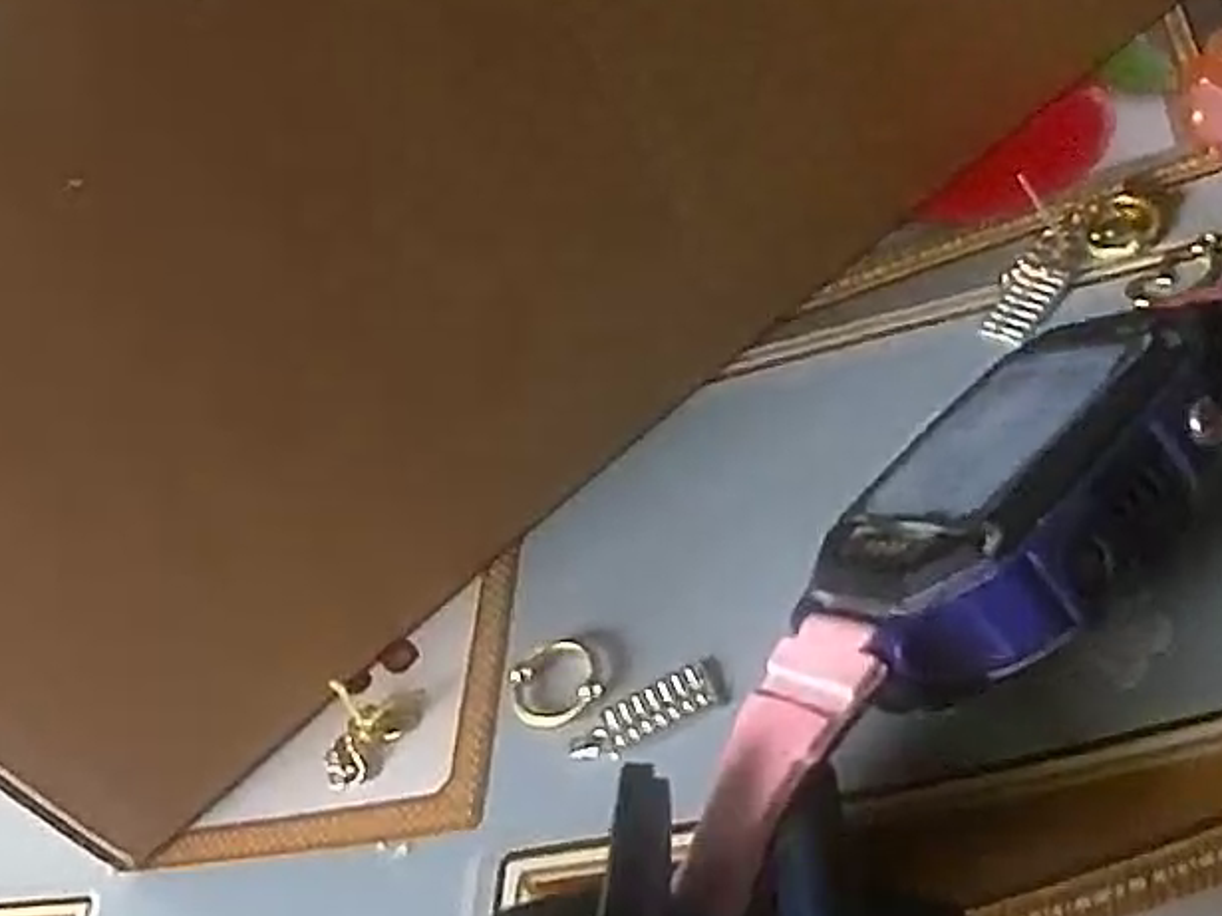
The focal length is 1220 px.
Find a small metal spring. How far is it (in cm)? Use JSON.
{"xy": [676, 698], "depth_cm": 14.7}
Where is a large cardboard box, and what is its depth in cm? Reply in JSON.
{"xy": [509, 24], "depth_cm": 13.5}
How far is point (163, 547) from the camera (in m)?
0.14
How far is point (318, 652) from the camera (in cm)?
16.3
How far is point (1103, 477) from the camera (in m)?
0.12
